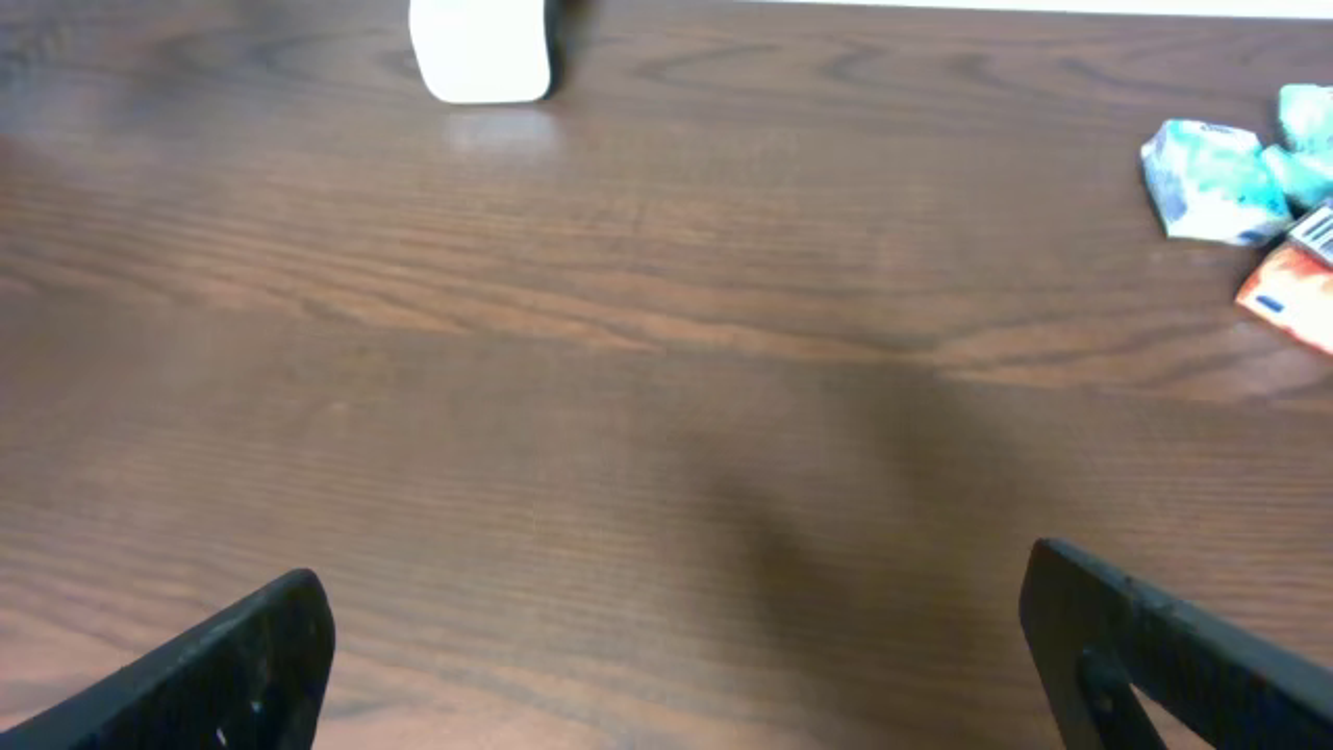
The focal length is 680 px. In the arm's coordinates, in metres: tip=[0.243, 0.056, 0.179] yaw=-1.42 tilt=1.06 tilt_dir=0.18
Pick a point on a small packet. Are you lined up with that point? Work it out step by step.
Small packet: at (1215, 188)
Spot straight below the gripper: below the image
Gap right in the image ≈ 0.292 m
Gap up in the image ≈ 0.268 m
Image right, in the arm's axes = (cos(yaw), sin(yaw)) = (cos(-1.42), sin(-1.42)) = (0.150, -0.989)
Image up, in the arm's axes = (-sin(yaw), cos(yaw)) = (0.989, 0.150)
Move = gap right * image right + gap up * image up = 0.292 * (0.150, -0.989) + 0.268 * (0.989, 0.150) = (0.309, -0.249) m
New position = tip + move = (0.243, 0.056) + (0.309, -0.249) = (0.552, -0.193) m
Distance to move = sqrt(0.309^2 + (-0.249)^2) = 0.397 m
Lined up (within 0.02 m)? 0.397 >= 0.02, so no
